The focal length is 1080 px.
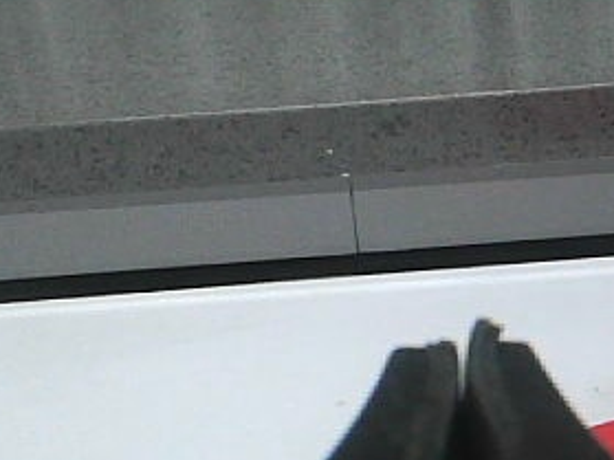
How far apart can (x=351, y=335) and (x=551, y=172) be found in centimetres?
13.5

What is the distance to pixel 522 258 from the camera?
576 mm

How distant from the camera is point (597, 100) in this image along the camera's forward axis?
524 mm

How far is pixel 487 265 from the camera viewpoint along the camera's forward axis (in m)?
0.580

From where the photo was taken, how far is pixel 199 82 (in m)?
0.601

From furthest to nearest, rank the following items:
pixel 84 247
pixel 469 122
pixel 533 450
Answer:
pixel 84 247
pixel 469 122
pixel 533 450

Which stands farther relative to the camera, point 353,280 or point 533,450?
point 353,280

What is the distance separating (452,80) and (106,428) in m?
0.237

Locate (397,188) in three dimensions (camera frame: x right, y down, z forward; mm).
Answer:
(47, -22, 564)

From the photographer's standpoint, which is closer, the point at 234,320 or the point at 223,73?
the point at 234,320

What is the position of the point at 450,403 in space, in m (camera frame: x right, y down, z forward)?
(0.014, 0.018, 0.109)

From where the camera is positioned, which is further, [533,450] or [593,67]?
[593,67]

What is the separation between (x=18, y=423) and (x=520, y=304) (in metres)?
0.235

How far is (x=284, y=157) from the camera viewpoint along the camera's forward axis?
0.558 metres

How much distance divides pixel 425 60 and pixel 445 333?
16.1 cm

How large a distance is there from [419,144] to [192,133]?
0.375 feet

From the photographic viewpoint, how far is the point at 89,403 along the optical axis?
1.662ft

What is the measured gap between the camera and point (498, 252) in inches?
22.74

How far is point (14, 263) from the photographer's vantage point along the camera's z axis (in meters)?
0.605

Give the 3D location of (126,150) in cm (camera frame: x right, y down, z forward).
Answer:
(-9.0, -4.1, 56.5)

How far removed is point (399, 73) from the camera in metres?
0.577

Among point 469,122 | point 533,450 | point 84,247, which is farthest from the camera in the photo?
point 84,247

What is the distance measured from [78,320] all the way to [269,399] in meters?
0.135
